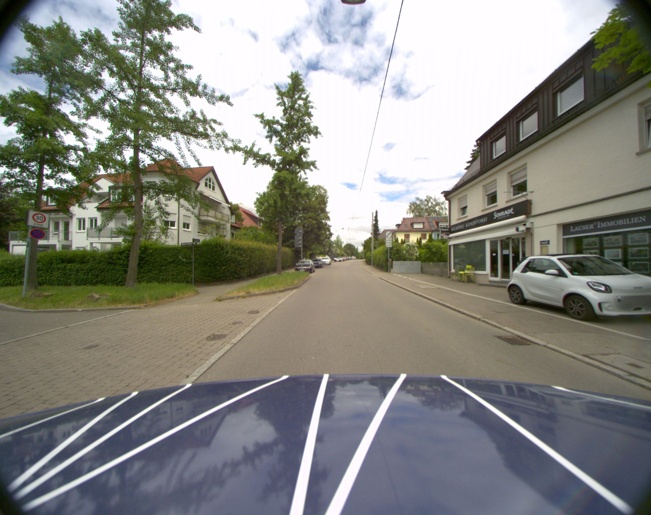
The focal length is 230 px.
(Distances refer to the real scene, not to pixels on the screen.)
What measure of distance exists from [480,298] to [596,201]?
4.72 metres

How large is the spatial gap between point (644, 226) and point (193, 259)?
59.5 feet

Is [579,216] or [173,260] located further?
[173,260]

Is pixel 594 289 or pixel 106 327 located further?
pixel 106 327

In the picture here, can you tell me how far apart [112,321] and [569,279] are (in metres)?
12.0

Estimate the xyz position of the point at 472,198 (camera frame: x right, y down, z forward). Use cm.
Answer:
(915, -388, 1440)

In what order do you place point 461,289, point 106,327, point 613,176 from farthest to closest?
point 461,289 → point 613,176 → point 106,327

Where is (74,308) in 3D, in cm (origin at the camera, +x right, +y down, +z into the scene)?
(-825, 159, 749)

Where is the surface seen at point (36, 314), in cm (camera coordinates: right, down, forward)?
(-929, 173, 732)

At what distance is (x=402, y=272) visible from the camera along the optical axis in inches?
901

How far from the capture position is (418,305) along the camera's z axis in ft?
28.2

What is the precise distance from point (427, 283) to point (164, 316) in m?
14.7

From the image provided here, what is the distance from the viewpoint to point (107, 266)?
13.1m

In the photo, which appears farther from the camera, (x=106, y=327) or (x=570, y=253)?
(x=570, y=253)

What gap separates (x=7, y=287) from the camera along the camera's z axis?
44.8ft

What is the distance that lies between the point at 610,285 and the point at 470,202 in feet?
35.0

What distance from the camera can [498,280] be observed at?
476 inches

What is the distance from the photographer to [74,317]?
6835 millimetres

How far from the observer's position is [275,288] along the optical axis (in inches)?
430

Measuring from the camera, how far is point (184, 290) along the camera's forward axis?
10396 mm

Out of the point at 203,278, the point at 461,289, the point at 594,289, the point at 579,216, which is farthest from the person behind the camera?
the point at 203,278

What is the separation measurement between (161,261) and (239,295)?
714cm

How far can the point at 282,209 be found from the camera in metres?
13.3
